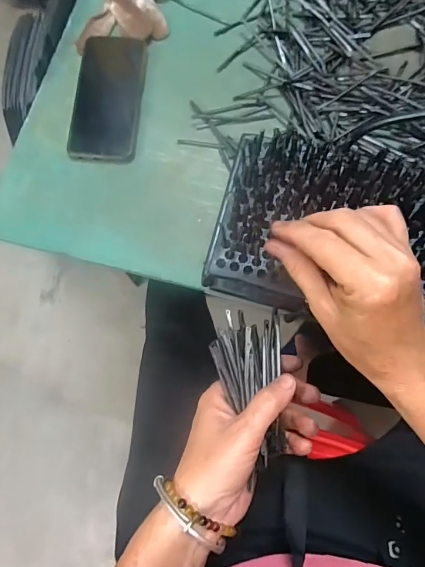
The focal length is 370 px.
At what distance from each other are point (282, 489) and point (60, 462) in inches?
28.39

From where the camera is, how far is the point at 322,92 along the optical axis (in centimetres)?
44.1

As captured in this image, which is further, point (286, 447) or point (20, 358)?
point (20, 358)

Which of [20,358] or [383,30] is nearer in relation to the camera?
[383,30]

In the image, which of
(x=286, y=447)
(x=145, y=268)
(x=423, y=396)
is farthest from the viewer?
(x=145, y=268)

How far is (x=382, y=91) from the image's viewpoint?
436 mm

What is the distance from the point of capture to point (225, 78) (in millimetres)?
454

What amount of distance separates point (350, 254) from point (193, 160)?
0.269 meters

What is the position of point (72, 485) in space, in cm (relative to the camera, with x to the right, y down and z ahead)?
(-32.8, 47.4, 88.1)

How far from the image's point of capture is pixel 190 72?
0.454 metres

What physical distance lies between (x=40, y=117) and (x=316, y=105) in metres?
0.324

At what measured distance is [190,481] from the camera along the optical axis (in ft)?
0.819

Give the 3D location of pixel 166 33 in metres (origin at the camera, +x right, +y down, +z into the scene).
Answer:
(-0.058, -0.316, 0.470)

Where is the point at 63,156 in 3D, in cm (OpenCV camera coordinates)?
(-16.9, -14.3, 42.1)

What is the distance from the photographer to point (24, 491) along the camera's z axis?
0.922 m

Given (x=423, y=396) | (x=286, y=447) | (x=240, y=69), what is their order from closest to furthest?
(x=423, y=396) → (x=286, y=447) → (x=240, y=69)

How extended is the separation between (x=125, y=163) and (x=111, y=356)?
2.127 feet

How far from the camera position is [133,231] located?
0.412m

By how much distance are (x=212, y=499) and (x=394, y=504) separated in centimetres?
24.8

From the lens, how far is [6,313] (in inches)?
39.51

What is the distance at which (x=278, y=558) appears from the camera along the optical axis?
1.061 feet

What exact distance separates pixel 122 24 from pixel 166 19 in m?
0.056

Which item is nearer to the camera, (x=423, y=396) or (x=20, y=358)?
(x=423, y=396)
